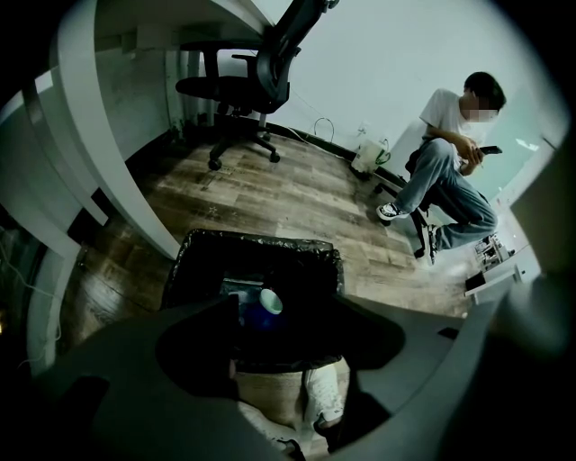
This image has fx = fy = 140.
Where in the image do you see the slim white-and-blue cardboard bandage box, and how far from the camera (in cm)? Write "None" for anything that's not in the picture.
None
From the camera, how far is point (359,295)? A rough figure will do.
About 52cm
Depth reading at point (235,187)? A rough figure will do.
About 66cm
